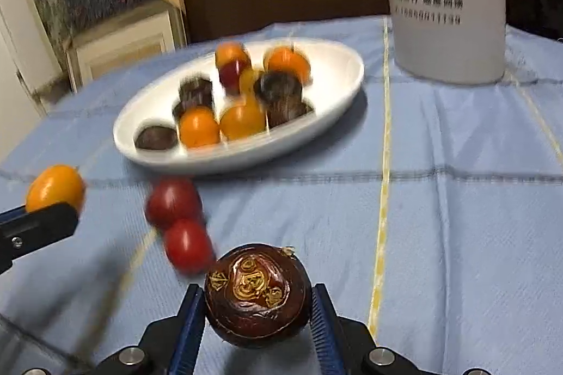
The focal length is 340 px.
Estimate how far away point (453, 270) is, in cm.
15.7
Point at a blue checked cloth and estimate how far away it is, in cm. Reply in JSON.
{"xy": [493, 281], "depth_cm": 14.4}
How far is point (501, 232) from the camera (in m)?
0.162
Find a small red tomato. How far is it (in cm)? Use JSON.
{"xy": [188, 246], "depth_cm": 18.4}
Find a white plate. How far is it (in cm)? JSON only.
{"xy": [336, 65], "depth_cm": 32.7}
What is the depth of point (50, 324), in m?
0.199
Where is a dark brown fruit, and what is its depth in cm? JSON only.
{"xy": [257, 288], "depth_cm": 11.4}
